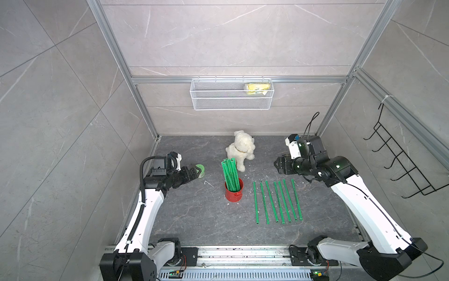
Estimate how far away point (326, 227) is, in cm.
83.3
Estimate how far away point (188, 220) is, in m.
0.858
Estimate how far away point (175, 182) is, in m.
0.663
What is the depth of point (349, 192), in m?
0.422
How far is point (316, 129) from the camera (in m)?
1.245
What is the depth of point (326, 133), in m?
1.209
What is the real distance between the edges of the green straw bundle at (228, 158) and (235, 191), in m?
0.187
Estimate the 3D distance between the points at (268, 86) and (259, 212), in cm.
64.3
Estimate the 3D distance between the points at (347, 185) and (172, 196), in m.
0.814
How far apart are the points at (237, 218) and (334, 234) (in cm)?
46.5
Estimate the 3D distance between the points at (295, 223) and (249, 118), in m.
0.687
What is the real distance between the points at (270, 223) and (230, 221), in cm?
19.6
